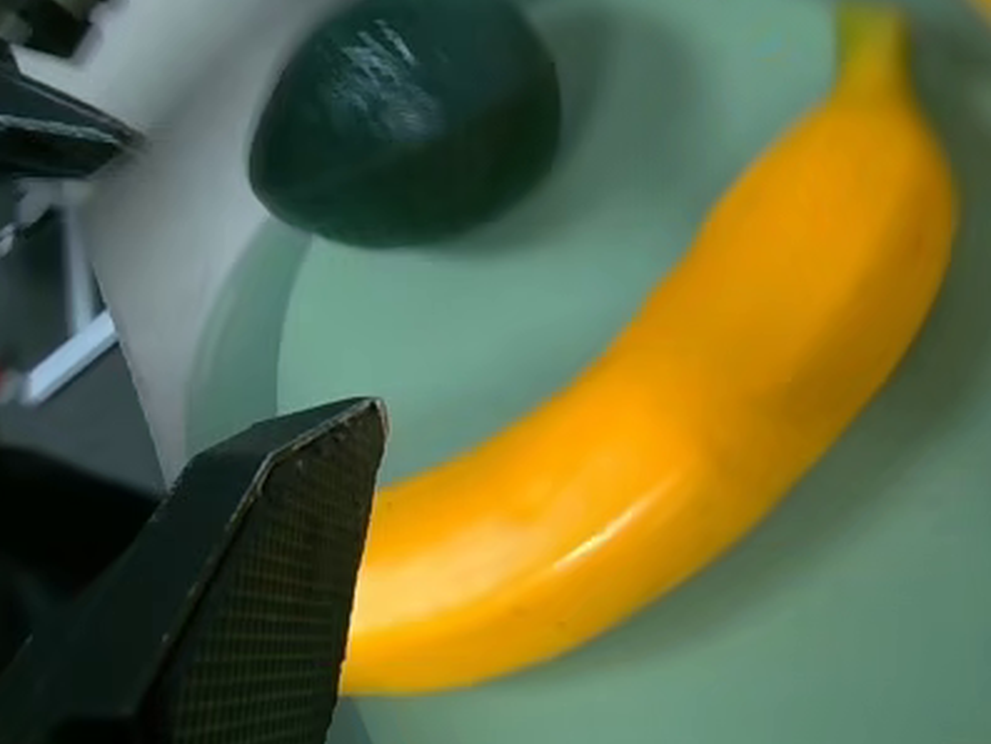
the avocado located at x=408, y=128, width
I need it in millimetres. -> 66
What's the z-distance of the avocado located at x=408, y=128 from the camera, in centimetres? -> 19.4
